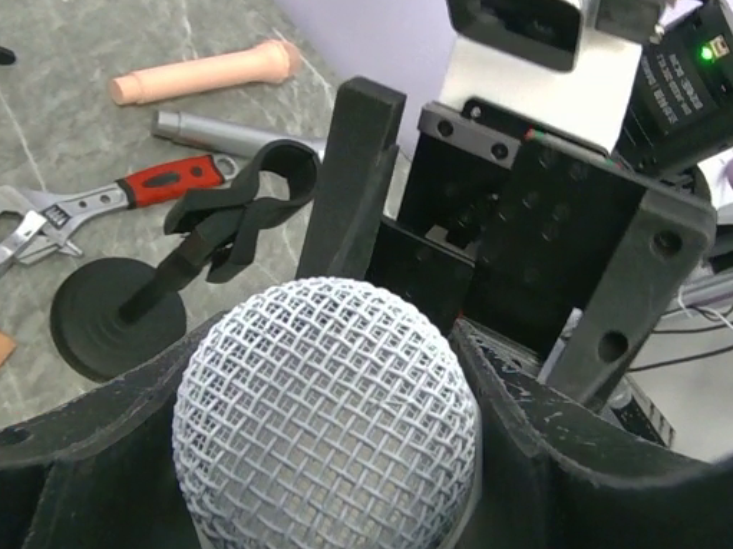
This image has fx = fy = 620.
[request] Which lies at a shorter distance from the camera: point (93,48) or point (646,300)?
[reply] point (646,300)
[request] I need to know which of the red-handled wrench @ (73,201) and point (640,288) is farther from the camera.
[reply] the red-handled wrench @ (73,201)
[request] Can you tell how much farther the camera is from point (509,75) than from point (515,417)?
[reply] approx. 104 millimeters
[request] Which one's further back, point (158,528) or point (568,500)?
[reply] point (158,528)
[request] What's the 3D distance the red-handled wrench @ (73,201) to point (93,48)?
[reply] approx. 179 millimeters
